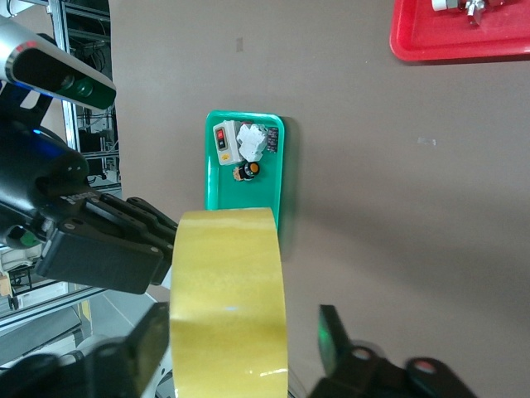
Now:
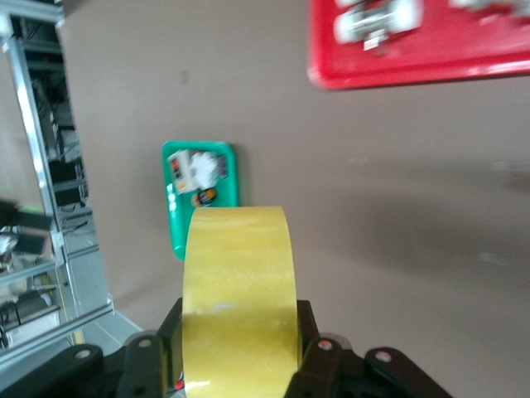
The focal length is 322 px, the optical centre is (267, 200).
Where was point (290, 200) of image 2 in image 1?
[343, 179]
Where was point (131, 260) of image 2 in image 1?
hidden
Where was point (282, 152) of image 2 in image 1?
[341, 128]
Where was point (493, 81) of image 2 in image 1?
out of view
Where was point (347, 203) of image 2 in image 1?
[409, 186]
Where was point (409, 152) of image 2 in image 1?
[491, 135]
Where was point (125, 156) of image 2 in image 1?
[163, 125]
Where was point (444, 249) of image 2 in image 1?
[518, 242]
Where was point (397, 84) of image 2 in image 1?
[488, 59]
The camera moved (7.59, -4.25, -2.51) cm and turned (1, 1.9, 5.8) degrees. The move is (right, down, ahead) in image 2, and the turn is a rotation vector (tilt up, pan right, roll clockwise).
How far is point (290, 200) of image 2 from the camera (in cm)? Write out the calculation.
Same point in image 1: (343, 179)
Lens distortion: small
With the camera's turn undone = (343, 179) rotated by (-1, -1.9, -5.8) degrees = (330, 178)
Parallax in x = 330 - 290 = 40 px
Pixels from centre = 330 - 267 = 63 px
Depth = (focal length × move right - pixels from centre × move ahead) / parallax = (322 × 7.59 - 63 × (-2.51)) / 40 = (2443.98 - (-158.13)) / 40 = 2602.11 / 40 = 65.1 cm
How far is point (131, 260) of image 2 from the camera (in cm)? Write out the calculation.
Same point in image 1: hidden, so can't triangulate
Depth by eye ≈ 118.4 cm
